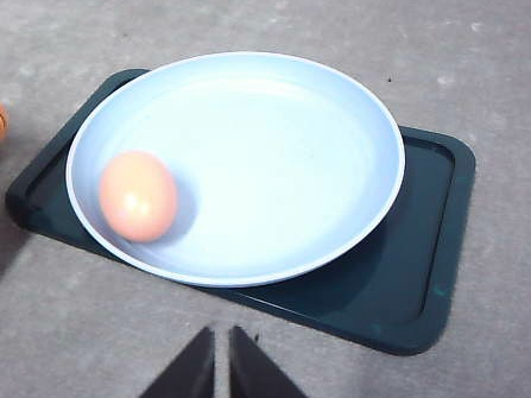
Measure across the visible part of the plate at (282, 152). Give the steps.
Actual span ≈ 19.2 cm
Edge pixels: (68, 188), (403, 151)
Apparent span = √((403 - 68)² + (188 - 151)²) = 337 px
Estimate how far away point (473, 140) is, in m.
0.364
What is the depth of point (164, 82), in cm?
37.6
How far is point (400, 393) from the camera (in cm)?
25.4
